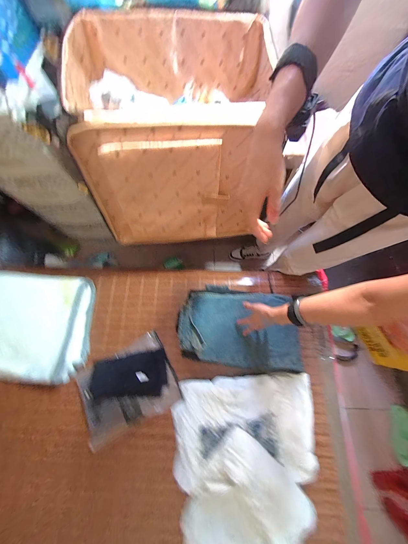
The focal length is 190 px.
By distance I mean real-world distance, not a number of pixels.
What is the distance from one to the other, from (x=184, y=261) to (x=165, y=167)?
71.0 centimetres

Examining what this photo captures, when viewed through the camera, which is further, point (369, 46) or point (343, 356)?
point (343, 356)

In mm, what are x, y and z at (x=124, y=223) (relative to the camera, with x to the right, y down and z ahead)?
(-275, -167, 663)

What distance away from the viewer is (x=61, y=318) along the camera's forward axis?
0.769 meters

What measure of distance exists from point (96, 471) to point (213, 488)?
1.253 ft

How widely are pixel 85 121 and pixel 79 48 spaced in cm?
28.7

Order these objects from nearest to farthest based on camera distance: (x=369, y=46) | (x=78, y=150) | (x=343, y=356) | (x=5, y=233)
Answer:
(x=78, y=150), (x=369, y=46), (x=343, y=356), (x=5, y=233)

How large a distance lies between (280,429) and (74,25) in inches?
49.12

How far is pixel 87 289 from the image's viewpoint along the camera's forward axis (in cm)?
76.9

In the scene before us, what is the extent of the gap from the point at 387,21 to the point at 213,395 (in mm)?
1329

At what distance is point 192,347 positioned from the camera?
64.5cm

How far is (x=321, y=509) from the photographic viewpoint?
58.5 centimetres

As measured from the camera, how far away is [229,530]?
21.94 inches

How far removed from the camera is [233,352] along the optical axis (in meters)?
0.660

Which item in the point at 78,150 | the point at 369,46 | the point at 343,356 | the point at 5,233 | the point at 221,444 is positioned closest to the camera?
the point at 78,150

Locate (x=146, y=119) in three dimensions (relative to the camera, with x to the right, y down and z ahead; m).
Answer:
(-0.189, -0.506, 0.637)

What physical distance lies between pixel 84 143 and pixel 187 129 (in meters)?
0.246

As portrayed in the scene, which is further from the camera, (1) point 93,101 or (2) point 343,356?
(2) point 343,356

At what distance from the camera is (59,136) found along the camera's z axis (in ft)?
1.550

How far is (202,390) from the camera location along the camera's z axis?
663 millimetres

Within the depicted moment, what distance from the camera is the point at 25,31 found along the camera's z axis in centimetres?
59.7

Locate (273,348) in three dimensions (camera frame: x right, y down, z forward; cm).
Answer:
(24.3, 26.8, 67.1)
